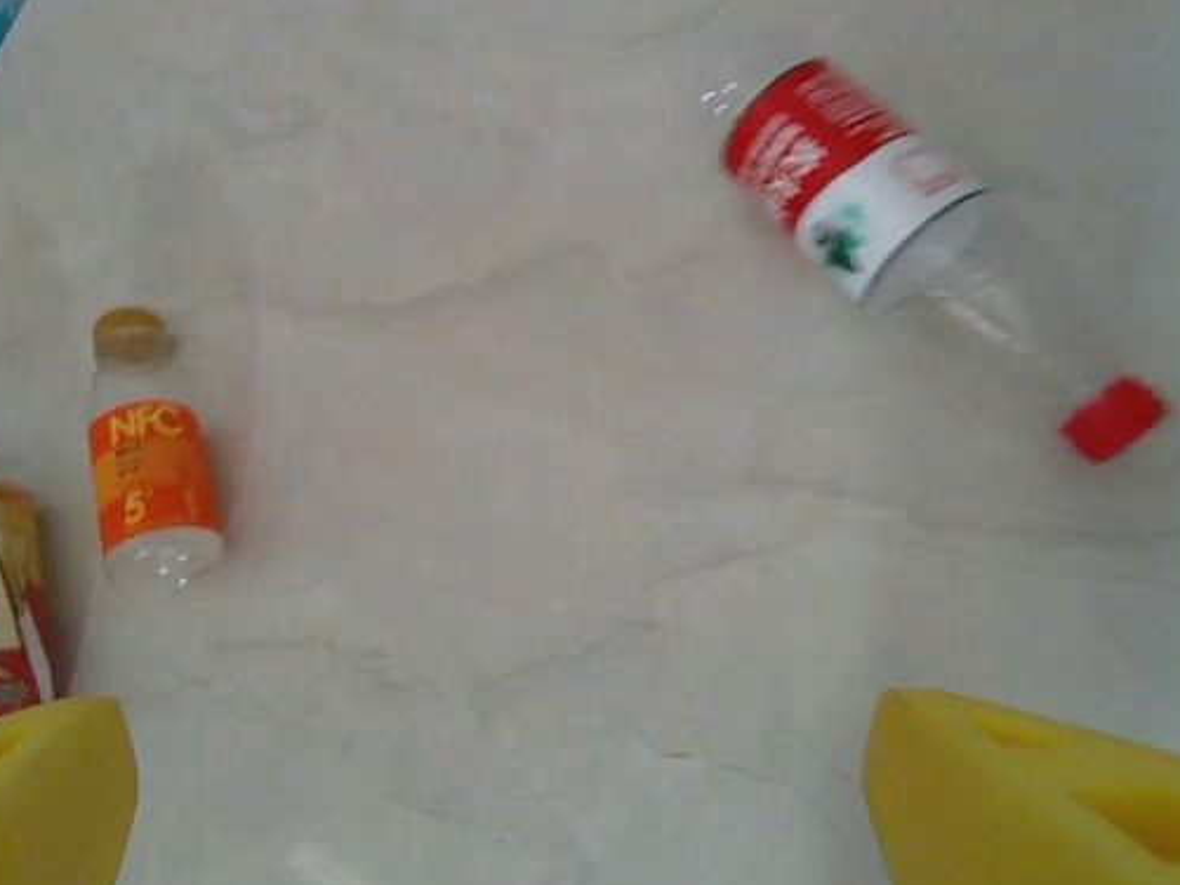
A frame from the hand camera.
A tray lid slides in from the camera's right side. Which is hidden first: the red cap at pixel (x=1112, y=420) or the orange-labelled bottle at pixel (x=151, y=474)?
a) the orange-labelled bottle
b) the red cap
b
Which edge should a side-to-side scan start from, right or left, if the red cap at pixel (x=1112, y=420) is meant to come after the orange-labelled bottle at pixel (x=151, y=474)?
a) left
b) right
a
